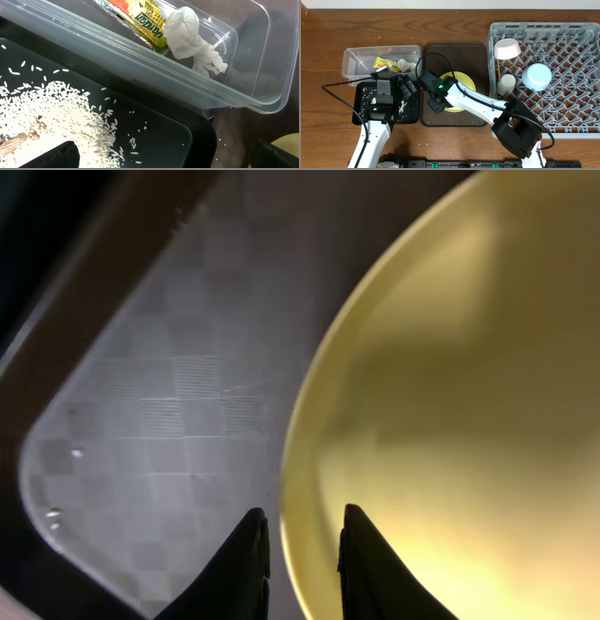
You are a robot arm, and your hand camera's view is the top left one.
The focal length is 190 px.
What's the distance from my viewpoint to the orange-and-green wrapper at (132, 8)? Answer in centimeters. 22.5 centimeters
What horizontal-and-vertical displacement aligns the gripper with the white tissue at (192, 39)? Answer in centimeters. 3.2 centimeters right; 3.0 centimeters up
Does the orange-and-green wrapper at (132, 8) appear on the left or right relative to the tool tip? left
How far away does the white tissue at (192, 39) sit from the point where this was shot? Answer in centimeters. 19.4 centimeters
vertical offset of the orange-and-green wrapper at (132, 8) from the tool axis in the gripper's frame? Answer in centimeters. 5.8 centimeters up
